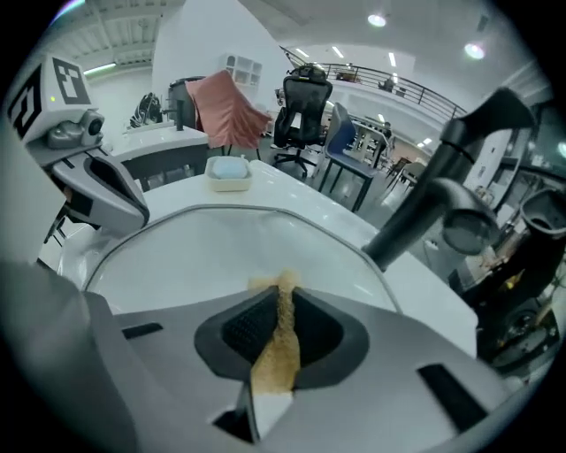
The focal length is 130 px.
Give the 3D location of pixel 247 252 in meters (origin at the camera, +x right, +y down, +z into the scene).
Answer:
(-0.043, 0.032, 0.145)

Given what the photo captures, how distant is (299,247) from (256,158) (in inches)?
70.96

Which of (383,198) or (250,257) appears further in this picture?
(383,198)

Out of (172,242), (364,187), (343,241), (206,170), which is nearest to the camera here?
(172,242)

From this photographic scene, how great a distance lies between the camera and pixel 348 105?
3.582m

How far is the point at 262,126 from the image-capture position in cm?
113.0

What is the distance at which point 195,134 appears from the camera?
1.483 feet

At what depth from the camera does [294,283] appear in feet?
0.351

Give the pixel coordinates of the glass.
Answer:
(222, 247)

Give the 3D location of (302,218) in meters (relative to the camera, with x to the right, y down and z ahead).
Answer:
(0.024, -0.007, 0.178)

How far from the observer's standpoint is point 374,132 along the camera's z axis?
3.046 ft

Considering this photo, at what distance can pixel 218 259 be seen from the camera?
131 mm

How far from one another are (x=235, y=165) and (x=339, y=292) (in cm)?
24.7

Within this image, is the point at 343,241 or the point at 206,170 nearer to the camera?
the point at 343,241

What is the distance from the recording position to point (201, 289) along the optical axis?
0.347 feet

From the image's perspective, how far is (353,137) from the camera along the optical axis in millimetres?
1027

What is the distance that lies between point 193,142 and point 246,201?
1.596 feet

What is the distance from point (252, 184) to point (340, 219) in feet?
0.500

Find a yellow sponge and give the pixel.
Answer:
(275, 349)
